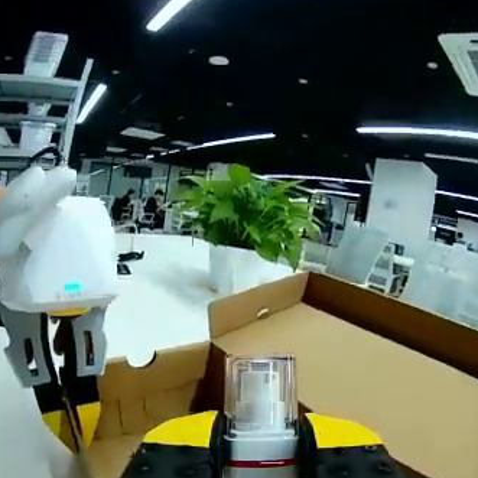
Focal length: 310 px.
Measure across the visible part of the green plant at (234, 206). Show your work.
Real span: about 37.6 cm
Opposite edges: (183, 190), (318, 233)
Apparent span = sqrt((318 - 183)^2 + (233 - 190)^2) = 142 px
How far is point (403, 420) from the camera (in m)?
0.188
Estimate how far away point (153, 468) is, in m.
0.068
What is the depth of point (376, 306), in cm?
32.1
